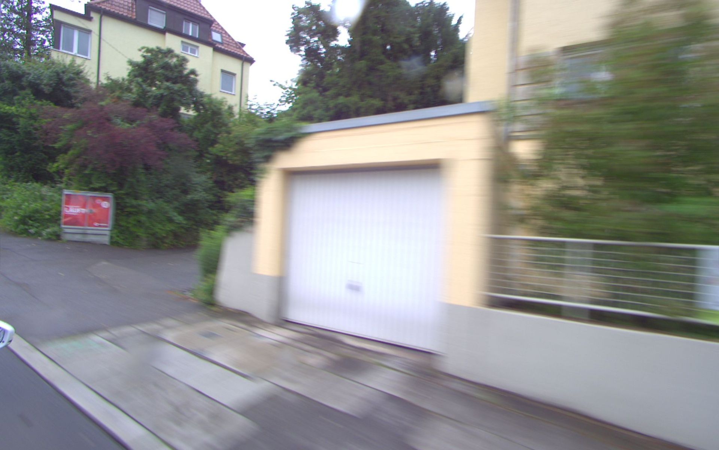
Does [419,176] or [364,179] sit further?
[364,179]

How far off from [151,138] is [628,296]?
1112 centimetres

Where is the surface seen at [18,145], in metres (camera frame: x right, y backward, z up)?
(-10.63, -11.46, 2.67)

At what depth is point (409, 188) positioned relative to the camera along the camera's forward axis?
4301mm

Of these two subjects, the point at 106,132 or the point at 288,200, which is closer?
the point at 288,200

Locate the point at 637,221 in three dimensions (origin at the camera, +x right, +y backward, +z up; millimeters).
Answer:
(2423, -3240, 117)

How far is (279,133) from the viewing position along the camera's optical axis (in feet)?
15.9

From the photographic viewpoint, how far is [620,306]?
3507mm

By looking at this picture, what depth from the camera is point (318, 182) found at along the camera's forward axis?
197 inches

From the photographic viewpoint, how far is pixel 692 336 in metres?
3.00

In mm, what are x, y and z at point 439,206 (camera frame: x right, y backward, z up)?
(877, -4111, 302)

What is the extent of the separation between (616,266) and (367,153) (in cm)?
295

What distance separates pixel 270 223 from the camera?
5.12 m

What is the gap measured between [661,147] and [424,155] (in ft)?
6.80

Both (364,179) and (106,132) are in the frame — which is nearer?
(364,179)

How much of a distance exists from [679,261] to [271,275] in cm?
460

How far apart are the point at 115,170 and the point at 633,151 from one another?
1110cm

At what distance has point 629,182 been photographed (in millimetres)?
3391

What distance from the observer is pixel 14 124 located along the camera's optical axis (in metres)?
12.0

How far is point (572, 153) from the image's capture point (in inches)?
158

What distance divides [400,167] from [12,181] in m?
14.2

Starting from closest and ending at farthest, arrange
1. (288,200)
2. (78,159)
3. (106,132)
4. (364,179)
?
(364,179)
(288,200)
(106,132)
(78,159)

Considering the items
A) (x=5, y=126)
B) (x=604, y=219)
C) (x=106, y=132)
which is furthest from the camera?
(x=5, y=126)
